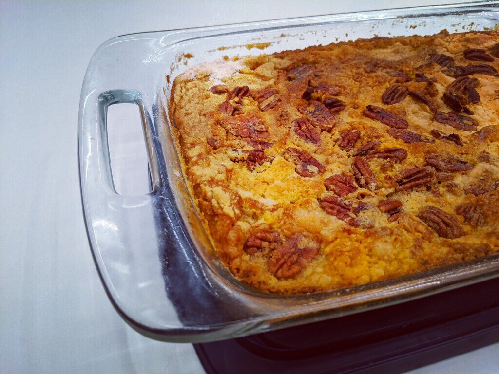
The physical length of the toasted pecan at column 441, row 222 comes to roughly 3 cm.
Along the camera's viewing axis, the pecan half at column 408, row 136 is 43 cm out.
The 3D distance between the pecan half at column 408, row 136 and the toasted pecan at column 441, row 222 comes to 8 cm.
